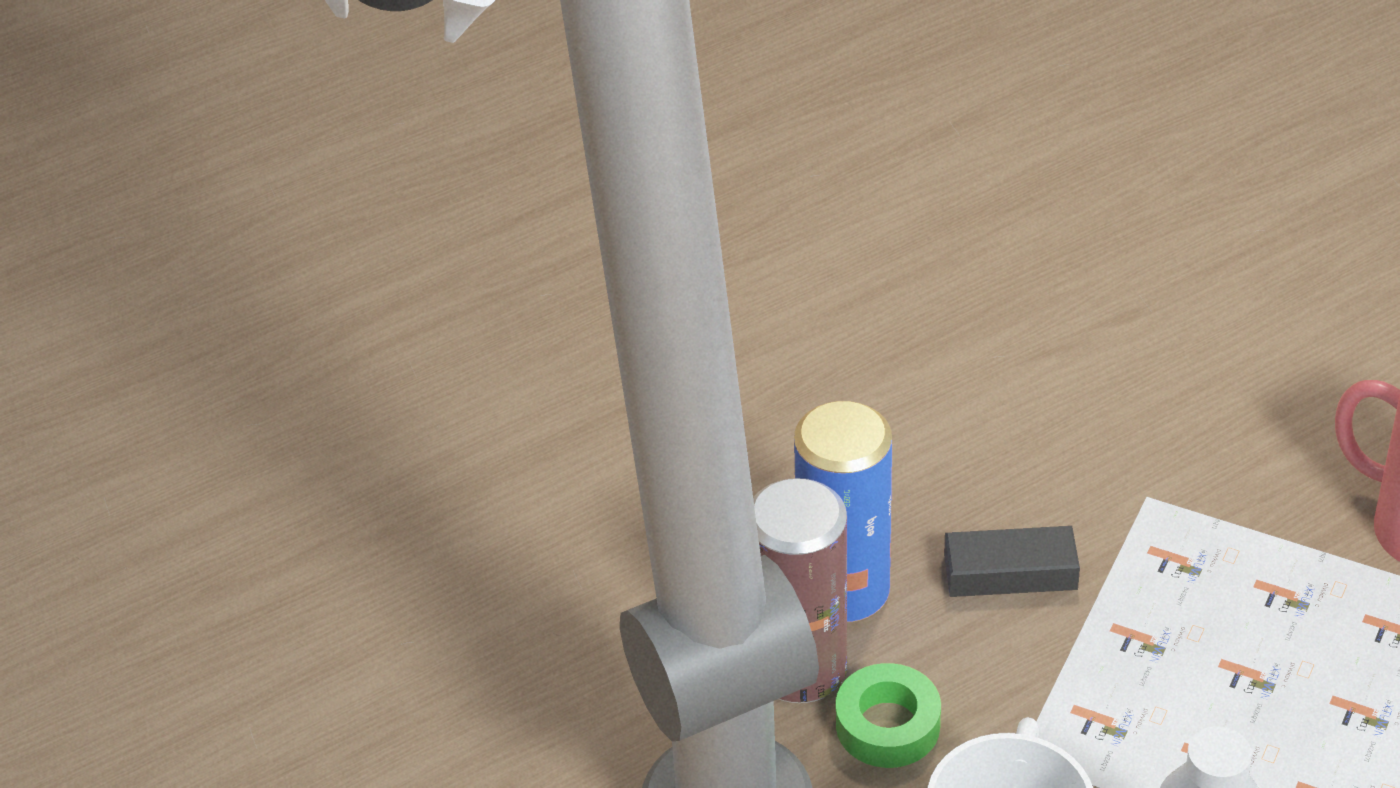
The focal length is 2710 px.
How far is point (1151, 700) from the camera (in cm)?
149.6
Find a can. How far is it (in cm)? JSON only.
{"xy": [862, 482], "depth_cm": 145.7}
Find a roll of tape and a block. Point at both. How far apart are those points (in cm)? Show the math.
Roll of tape: pixel (882, 739), depth ≈ 146.1 cm
Block: pixel (1011, 561), depth ≈ 154.2 cm
Offset across the image ≈ 12.0 cm
Depth offset = 154.2 − 146.1 = 8.1 cm
Distance = √(offset across the image² + depth offset²) = √(12.0² + 8.1²) = 14.5 cm
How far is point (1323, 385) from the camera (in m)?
1.660
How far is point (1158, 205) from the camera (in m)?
1.781
